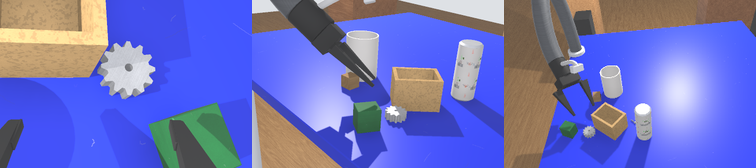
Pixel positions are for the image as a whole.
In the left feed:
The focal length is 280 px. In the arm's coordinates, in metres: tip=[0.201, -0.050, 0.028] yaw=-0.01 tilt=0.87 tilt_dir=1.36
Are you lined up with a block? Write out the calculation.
Block: pixel (206, 134)
Spot straight below the gripper: (82, 131)
Gap right in the picture ~ 0.076 m
Gap up in the picture ~ -0.003 m
Picture right, in the arm's axes = (cos(yaw), sin(yaw)) = (cos(-0.01), sin(-0.01)) = (1.000, -0.010)
Picture up, in the arm's axes = (-sin(yaw), cos(yaw)) = (0.010, 1.000)
Move = gap right * picture right + gap up * picture up = 0.076 * (1.000, -0.010) + (-0.003) * (0.010, 1.000) = (0.076, -0.004) m
Target = tip + move = (0.201, -0.050) + (0.076, -0.004) = (0.277, -0.054) m
Distance to move = sqrt(0.076**2 + (-0.004)**2) = 0.076 m
Lined up (within 0.02 m)? 0.076 >= 0.02, so no
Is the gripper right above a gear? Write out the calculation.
Gear: pixel (120, 75)
Spot straight below the gripper: (82, 131)
Gap right in the picture ~ 0.026 m
Gap up in the picture ~ 0.041 m
Picture right, in the arm's axes = (cos(yaw), sin(yaw)) = (cos(-0.01), sin(-0.01)) = (1.000, -0.010)
Picture up, in the arm's axes = (-sin(yaw), cos(yaw)) = (0.010, 1.000)
Move = gap right * picture right + gap up * picture up = 0.026 * (1.000, -0.010) + 0.041 * (0.010, 1.000) = (0.026, 0.041) m
Target = tip + move = (0.201, -0.050) + (0.026, 0.041) = (0.227, -0.009) m
Distance to move = sqrt(0.026**2 + 0.041**2) = 0.049 m
Lined up (within 0.02 m)? 0.049 >= 0.02, so no
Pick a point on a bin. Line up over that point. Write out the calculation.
Bin: pixel (35, 9)
Spot straight below the gripper: (82, 131)
Gap right in the picture ~ -0.042 m
Gap up in the picture ~ 0.095 m
Picture right, in the arm's axes = (cos(yaw), sin(yaw)) = (cos(-0.01), sin(-0.01)) = (1.000, -0.010)
Picture up, in the arm's axes = (-sin(yaw), cos(yaw)) = (0.010, 1.000)
Move = gap right * picture right + gap up * picture up = -0.042 * (1.000, -0.010) + 0.095 * (0.010, 1.000) = (-0.041, 0.095) m
Target = tip + move = (0.201, -0.050) + (-0.041, 0.095) = (0.160, 0.045) m
Distance to move = sqrt((-0.041)**2 + 0.095**2) = 0.103 m
Lined up before the move (within 0.02 m)? 0.103 >= 0.02, so no
